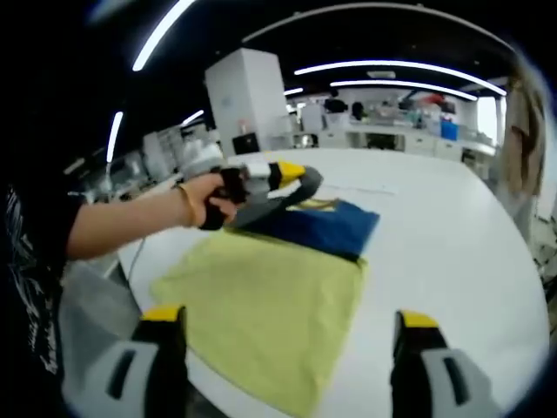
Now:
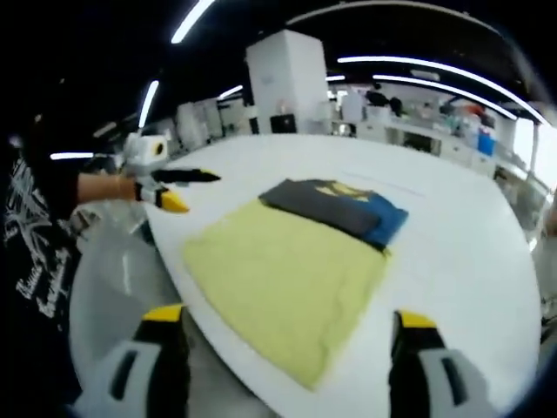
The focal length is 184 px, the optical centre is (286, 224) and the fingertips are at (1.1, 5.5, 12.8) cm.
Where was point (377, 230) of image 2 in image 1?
[348, 239]
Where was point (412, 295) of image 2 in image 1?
[396, 299]
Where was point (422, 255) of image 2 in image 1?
[400, 256]
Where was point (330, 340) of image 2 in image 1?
[314, 363]
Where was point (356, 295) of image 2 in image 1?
[335, 313]
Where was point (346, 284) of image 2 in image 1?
[323, 302]
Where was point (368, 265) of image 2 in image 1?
[343, 278]
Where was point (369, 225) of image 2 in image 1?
[339, 236]
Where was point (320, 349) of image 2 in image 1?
[304, 375]
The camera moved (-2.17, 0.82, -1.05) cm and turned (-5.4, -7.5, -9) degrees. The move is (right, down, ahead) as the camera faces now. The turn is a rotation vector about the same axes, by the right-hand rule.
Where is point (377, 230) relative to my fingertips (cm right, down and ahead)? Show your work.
In image 1: (348, 239)
Lens distortion: small
Corrected for the turn = (348, 239) rotated by (5.4, 7.5, 9) degrees = (374, 234)
Parallax in y = 234 − 230 = 4 px, too small to triangulate
Depth ≈ 32.0 cm
Right of the camera ≈ 17.4 cm
Down from the camera ≈ 1.1 cm
Offset = (right, down, depth) − fingertips = (17.4, 1.1, 32.0) − (1.1, 5.5, 12.8) = (16.3, -4.4, 19.2) cm
Between the fingers? no
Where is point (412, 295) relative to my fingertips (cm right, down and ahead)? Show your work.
In image 1: (396, 299)
Lens distortion: too large to triangulate
Depth ≈ 20.4 cm
Right of the camera ≈ 18.3 cm
Down from the camera ≈ 10.3 cm
Offset = (right, down, depth) − fingertips = (18.3, 10.3, 20.4) − (1.1, 5.5, 12.8) = (17.2, 4.8, 7.6) cm
Between the fingers? no
